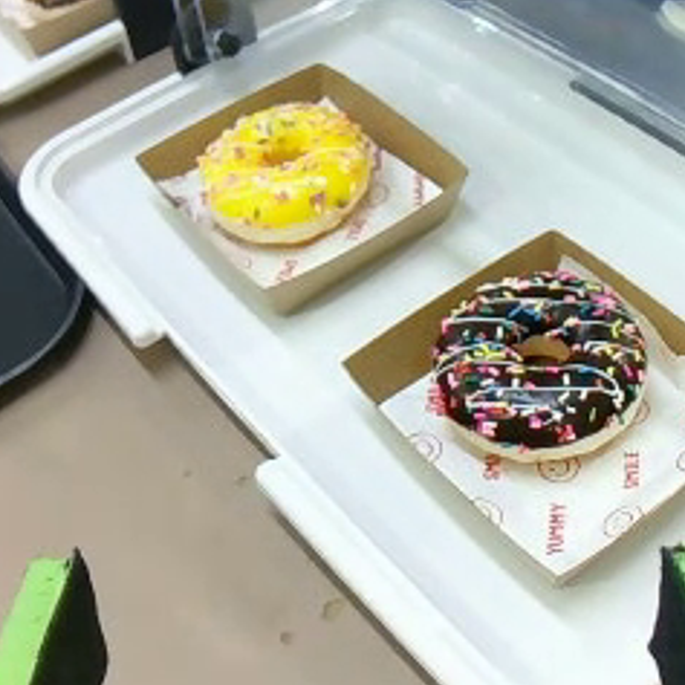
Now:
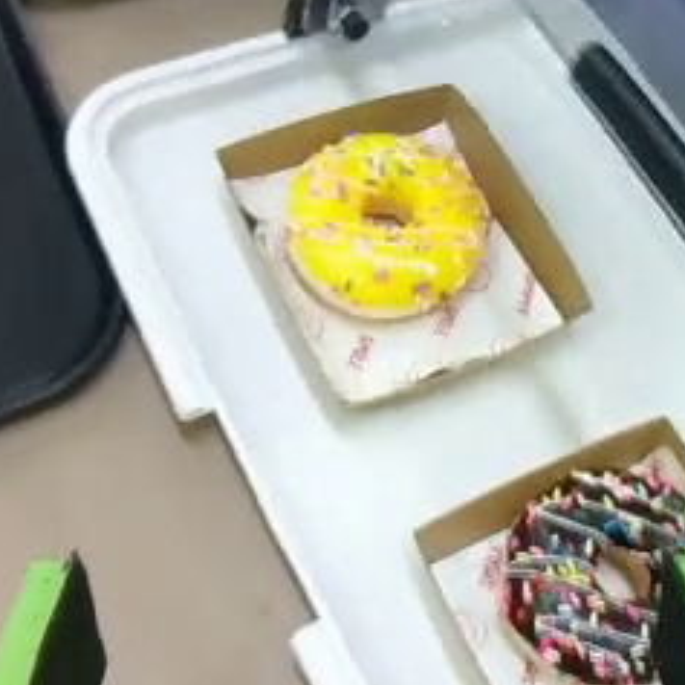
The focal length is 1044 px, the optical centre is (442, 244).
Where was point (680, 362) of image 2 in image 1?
[575, 208]
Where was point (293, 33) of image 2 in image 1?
[184, 68]
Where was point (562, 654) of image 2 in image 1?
[498, 422]
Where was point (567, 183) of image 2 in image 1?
[444, 112]
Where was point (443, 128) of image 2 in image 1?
[324, 100]
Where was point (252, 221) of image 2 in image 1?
[177, 201]
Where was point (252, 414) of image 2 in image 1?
[204, 337]
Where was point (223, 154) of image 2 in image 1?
[143, 159]
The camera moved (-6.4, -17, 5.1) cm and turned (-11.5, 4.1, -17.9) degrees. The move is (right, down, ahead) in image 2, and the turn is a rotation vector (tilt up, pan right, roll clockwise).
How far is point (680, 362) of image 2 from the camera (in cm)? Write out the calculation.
Match in image 1: (575, 208)
Lens distortion: small
Corrected for the turn = (575, 208) rotated by (11.5, -4.1, 17.9) degrees = (540, 31)
Shift in y = 31 − 362 = -331 px
Pixels from centre = 31 − 244 = -213 px
Depth = (focal length × move down − pixels from centre × move ahead) ÷ shift = (1044 × (-17) − (-213) × 5.1) ÷ (-331) = (-17748 − (-1086.3)) ÷ (-331) = -16661.7 ÷ (-331) = 50.3 cm
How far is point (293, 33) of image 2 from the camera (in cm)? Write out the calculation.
Match in image 1: (184, 68)
Lens distortion: too large to triangulate
Depth by eye ≈ 52.1 cm
